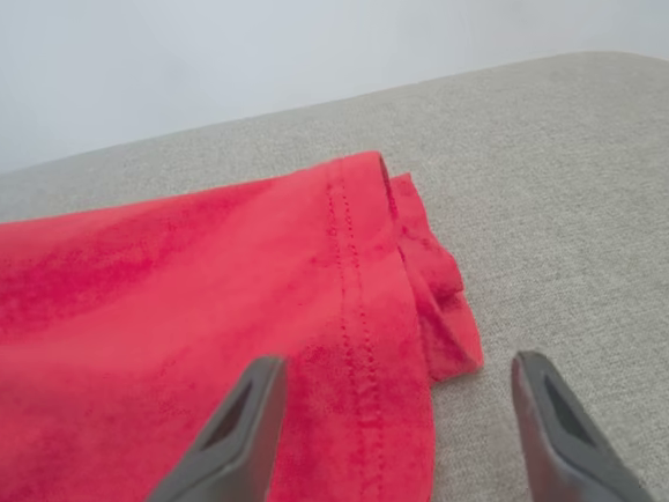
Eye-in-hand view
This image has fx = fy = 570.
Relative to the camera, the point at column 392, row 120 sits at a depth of 0.318 metres.
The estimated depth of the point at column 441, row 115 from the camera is 0.318 metres.
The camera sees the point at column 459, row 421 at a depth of 0.150 metres.
